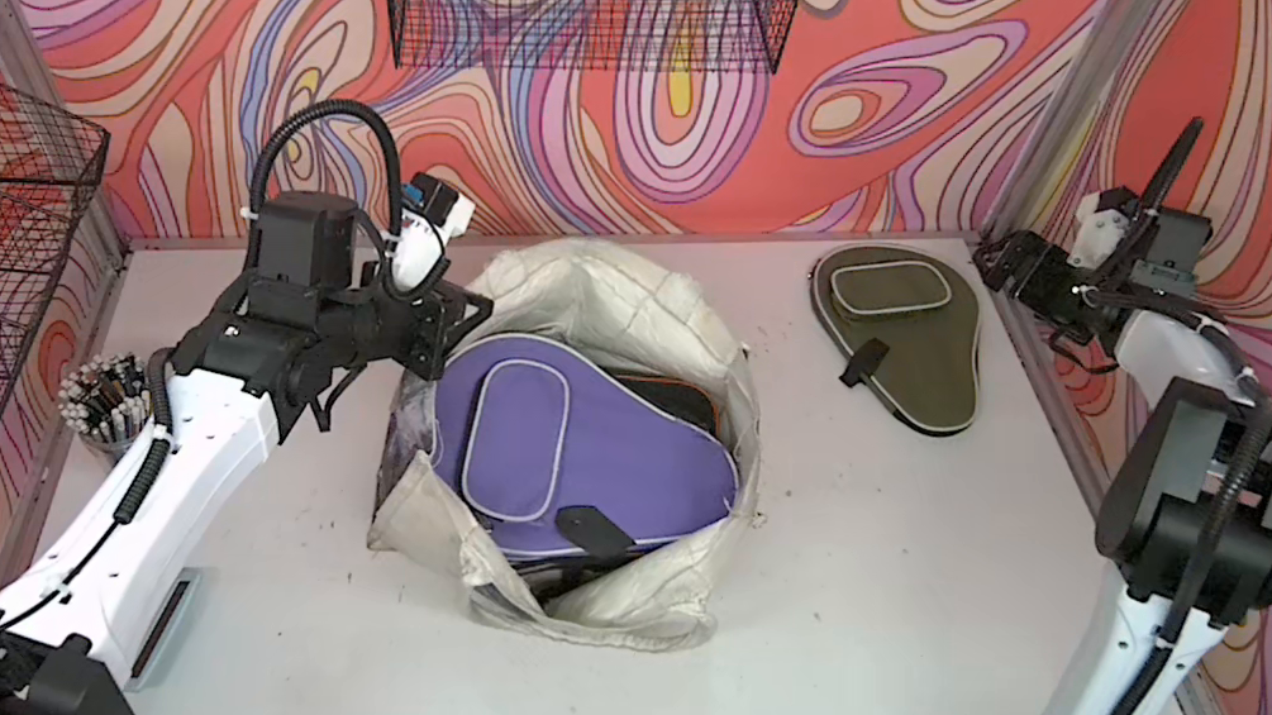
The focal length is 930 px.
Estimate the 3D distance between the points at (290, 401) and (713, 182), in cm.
77.2
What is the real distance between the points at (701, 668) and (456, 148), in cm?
66.4
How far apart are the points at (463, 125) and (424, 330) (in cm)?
50.7
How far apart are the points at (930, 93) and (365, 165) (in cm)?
69.3
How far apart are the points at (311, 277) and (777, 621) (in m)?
0.580
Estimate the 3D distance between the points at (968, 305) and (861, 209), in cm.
19.4
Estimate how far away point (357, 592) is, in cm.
91.5
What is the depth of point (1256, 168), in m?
0.832
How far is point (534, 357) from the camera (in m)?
0.847
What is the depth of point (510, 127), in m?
1.139
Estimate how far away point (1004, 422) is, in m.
1.049
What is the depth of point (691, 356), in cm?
79.9
